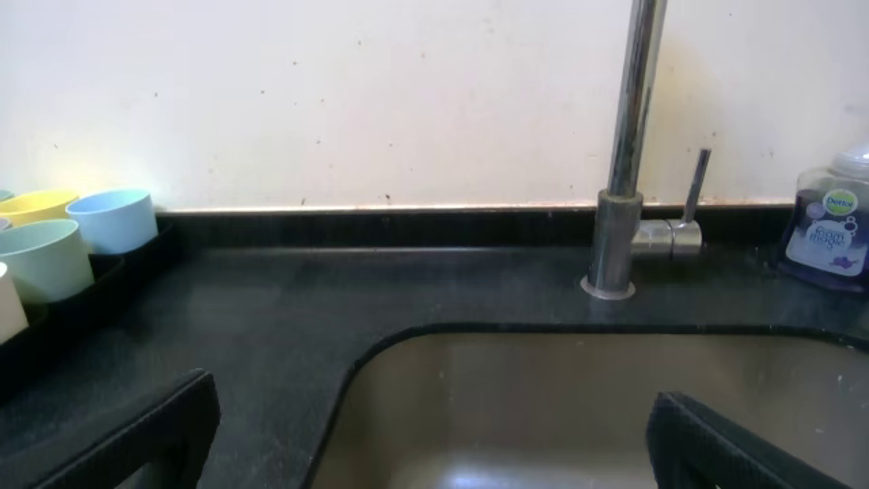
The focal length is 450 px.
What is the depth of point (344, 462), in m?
0.306
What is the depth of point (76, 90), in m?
0.477
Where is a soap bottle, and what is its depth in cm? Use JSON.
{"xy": [828, 223], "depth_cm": 40.3}
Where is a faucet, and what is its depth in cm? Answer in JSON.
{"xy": [634, 150], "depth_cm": 36.2}
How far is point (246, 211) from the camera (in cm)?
51.7
